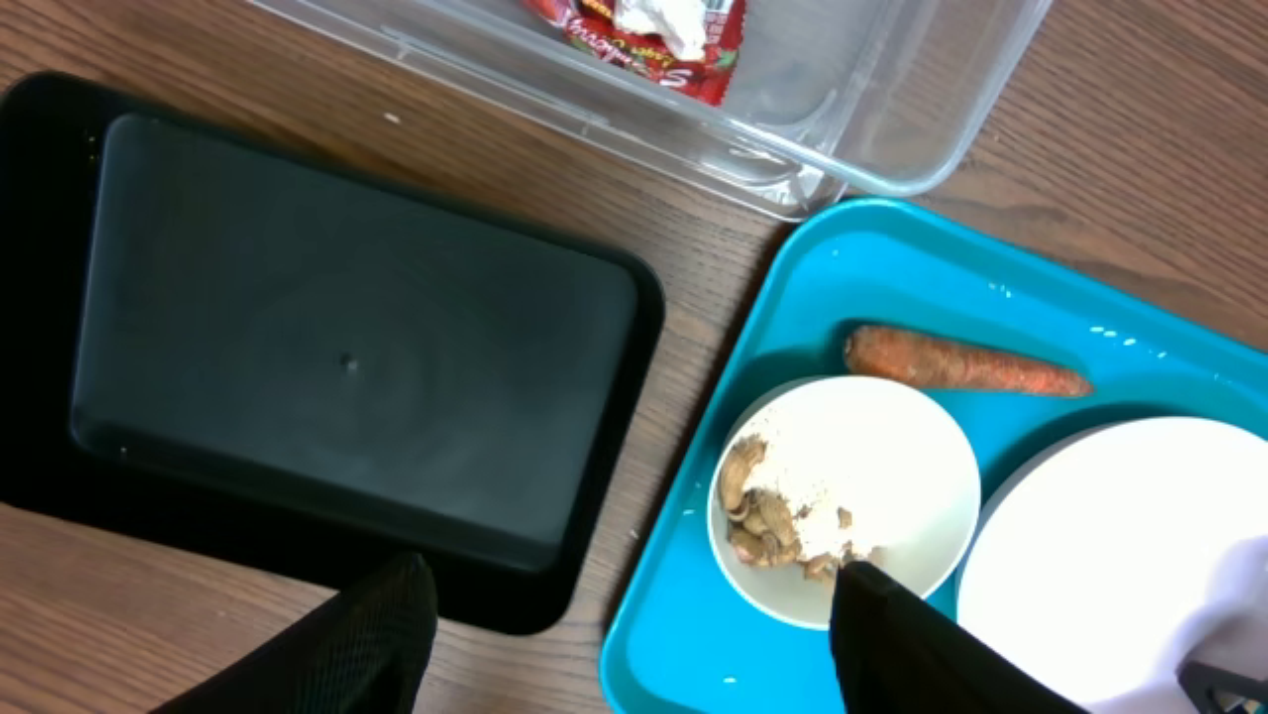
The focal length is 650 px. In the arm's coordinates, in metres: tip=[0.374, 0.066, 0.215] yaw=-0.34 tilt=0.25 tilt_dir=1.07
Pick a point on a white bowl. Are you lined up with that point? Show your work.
White bowl: at (900, 439)
Spot straight below the gripper: (615, 335)
Offset right in the image ≈ 0.130 m
Offset up in the image ≈ -0.043 m
Image right, in the arm's axes = (cos(yaw), sin(yaw)) = (cos(-0.34), sin(-0.34)) = (0.943, -0.333)
Image up, in the arm's axes = (-sin(yaw), cos(yaw)) = (0.333, 0.943)
Move = offset right × image right + offset up × image up = 0.130 × (0.943, -0.333) + (-0.043) × (0.333, 0.943) = (0.108, -0.084) m
Goal = tip + move = (0.374, 0.066) + (0.108, -0.084) = (0.482, -0.018) m
Length of the move = √(0.108² + (-0.084)²) = 0.137 m
Lined up (within 0.02 m)? 0.137 ≥ 0.02, so no
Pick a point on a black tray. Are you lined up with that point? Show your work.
Black tray: at (274, 486)
Spot straight below the gripper: (615, 335)
Offset right in the image ≈ -0.173 m
Offset up in the image ≈ -0.078 m
Image right, in the arm's axes = (cos(yaw), sin(yaw)) = (cos(-0.34), sin(-0.34)) = (0.943, -0.333)
Image up, in the arm's axes = (-sin(yaw), cos(yaw)) = (0.333, 0.943)
Move = offset right × image right + offset up × image up = -0.173 × (0.943, -0.333) + (-0.078) × (0.333, 0.943) = (-0.189, -0.016) m
Goal = tip + move = (0.374, 0.066) + (-0.189, -0.016) = (0.185, 0.050) m
Length of the move = √((-0.189)² + (-0.016)²) = 0.190 m
Lined up (within 0.02 m)? 0.190 ≥ 0.02, so no
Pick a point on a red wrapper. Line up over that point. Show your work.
Red wrapper: at (631, 50)
Spot straight below the gripper: (615, 335)
Offset right in the image ≈ 0.005 m
Offset up in the image ≈ 0.118 m
Image right, in the arm's axes = (cos(yaw), sin(yaw)) = (cos(-0.34), sin(-0.34)) = (0.943, -0.333)
Image up, in the arm's axes = (-sin(yaw), cos(yaw)) = (0.333, 0.943)
Move = offset right × image right + offset up × image up = 0.005 × (0.943, -0.333) + 0.118 × (0.333, 0.943) = (0.044, 0.110) m
Goal = tip + move = (0.374, 0.066) + (0.044, 0.110) = (0.418, 0.176) m
Length of the move = √(0.044² + 0.110²) = 0.118 m
Lined up before moving (within 0.02 m)? 0.118 ≥ 0.02, so no
